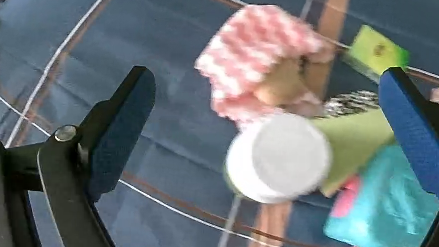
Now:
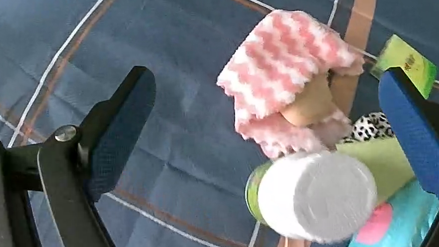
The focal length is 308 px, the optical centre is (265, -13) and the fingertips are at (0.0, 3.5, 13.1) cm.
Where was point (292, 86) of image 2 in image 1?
[261, 67]
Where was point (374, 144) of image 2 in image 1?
[341, 121]
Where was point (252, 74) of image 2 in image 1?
[226, 57]
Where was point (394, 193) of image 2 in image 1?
[363, 168]
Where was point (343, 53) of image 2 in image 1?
[310, 39]
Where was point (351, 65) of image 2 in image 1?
[320, 51]
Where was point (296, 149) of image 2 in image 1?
[267, 125]
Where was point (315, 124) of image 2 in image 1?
[288, 105]
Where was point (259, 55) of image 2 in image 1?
[232, 42]
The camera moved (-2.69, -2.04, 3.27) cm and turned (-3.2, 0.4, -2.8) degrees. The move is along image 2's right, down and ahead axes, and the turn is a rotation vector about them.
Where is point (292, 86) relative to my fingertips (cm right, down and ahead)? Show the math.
Match in image 1: (261, 67)
Lens distortion: small
Corrected for the turn = (261, 67) rotated by (3.2, -0.4, 2.8) degrees = (255, 49)
Shift in x = 255 − 292 = -37 px
Pixels from centre = 255 − 265 = -10 px
Depth = (focal length × move right − pixels from centre × move ahead) / shift = (308 × (-2.69) − (-10) × 3.27) / (-37) = (-828.52 − (-32.7)) / (-37) = -795.82 / (-37) = 21.5 cm
Right of the camera ≈ 2.0 cm
Down from the camera ≈ 7.2 cm
Offset = (right, down, depth) − fingertips = (2.0, 7.2, 21.5) − (0.0, 3.5, 13.1) = (2.0, 3.7, 8.4) cm
Is that point where the fingertips would close? no
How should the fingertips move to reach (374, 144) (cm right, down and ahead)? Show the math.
Match in image 1: (341, 121)
Lens distortion: too large to triangulate
Depth ≈ 19.2 cm
Right of the camera ≈ 7.9 cm
Down from the camera ≈ 11.4 cm
Offset = (right, down, depth) − fingertips = (7.9, 11.4, 19.2) − (0.0, 3.5, 13.1) = (7.9, 7.9, 6.1) cm
Is that point where the fingertips would close? no
